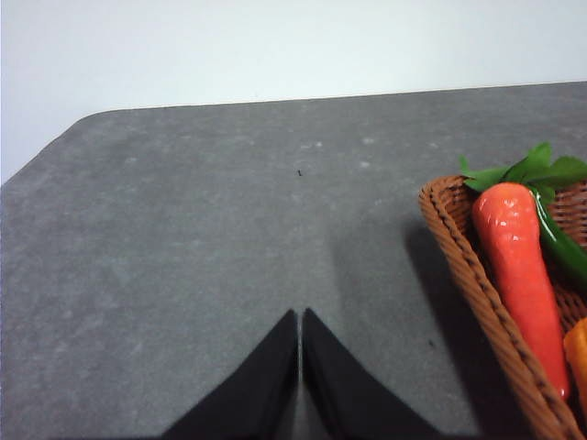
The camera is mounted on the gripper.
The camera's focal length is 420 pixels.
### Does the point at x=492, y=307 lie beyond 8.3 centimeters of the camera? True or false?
true

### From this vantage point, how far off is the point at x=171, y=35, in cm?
In camera coordinates, the point at x=171, y=35 has a depth of 66.3 centimeters.

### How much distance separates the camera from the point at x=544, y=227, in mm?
The estimated depth of the point at x=544, y=227 from the camera is 288 millimeters.

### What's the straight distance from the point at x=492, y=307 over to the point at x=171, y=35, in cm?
The point at x=492, y=307 and the point at x=171, y=35 are 64.3 centimeters apart.

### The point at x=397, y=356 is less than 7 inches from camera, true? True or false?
false

